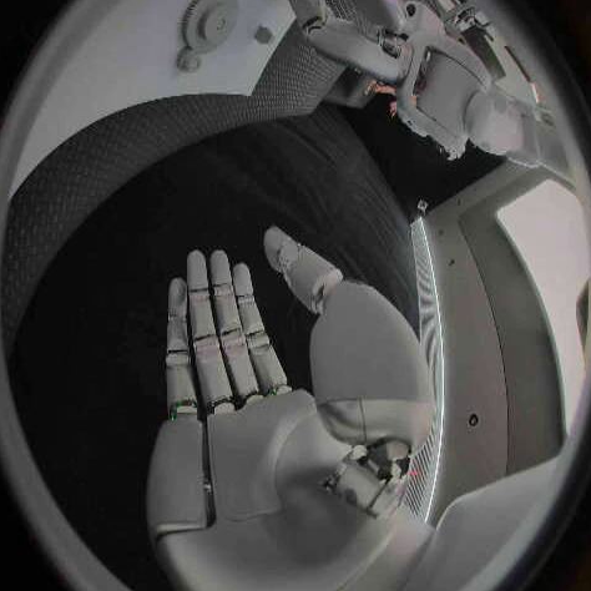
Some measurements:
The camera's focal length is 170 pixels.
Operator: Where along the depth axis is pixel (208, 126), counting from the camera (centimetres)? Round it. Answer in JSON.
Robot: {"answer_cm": 20}
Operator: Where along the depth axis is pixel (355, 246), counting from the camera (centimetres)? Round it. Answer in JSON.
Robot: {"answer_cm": 100}
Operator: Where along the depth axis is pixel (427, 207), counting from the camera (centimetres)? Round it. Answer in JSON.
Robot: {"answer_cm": 227}
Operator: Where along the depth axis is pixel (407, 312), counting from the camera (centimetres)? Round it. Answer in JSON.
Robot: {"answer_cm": 135}
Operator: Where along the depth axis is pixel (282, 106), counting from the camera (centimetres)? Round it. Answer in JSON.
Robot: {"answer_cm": 33}
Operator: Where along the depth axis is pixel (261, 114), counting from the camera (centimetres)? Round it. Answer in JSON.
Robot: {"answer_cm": 29}
